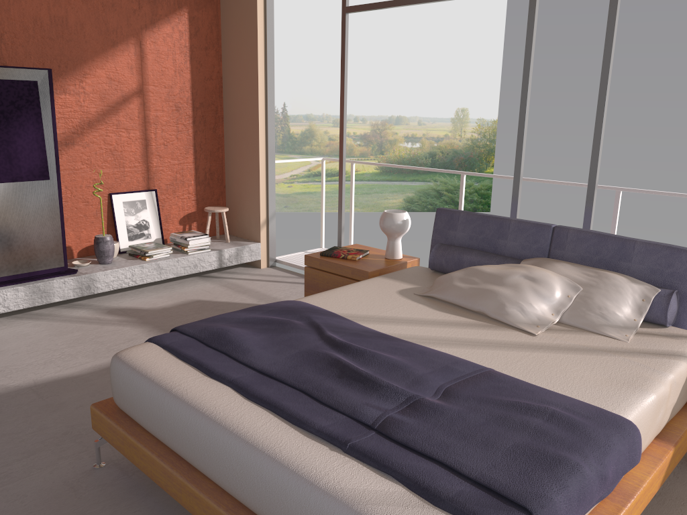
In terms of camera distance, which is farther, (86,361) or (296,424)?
(86,361)

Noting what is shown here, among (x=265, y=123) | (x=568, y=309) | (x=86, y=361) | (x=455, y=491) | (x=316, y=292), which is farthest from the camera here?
(x=265, y=123)

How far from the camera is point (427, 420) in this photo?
6.51 feet

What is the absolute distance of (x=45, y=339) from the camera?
4.15 m

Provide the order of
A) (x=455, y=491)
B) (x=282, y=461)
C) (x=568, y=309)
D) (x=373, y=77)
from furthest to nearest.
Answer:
1. (x=373, y=77)
2. (x=568, y=309)
3. (x=282, y=461)
4. (x=455, y=491)

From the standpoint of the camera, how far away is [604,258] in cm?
331

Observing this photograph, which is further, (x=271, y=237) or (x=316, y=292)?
(x=271, y=237)

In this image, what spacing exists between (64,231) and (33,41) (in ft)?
4.98

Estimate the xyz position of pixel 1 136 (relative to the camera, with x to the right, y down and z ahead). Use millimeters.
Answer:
(-2468, -874, 4296)

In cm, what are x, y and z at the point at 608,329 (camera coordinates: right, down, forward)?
(128, 35, 287)

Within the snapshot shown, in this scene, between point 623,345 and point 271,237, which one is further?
point 271,237

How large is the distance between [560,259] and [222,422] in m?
2.29

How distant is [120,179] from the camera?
5435 millimetres

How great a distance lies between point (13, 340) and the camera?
13.5 feet

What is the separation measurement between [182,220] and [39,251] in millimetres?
1614

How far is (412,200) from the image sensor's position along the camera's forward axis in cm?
2349

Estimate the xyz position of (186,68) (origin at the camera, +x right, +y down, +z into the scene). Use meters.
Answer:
(-1.51, -1.82, 5.70)

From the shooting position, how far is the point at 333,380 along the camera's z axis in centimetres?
226

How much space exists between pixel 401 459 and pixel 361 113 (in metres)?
21.5

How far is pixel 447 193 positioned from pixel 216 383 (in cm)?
2200

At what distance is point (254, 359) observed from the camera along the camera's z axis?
244 centimetres

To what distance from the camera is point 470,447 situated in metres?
1.83

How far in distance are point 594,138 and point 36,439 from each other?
3.56 m
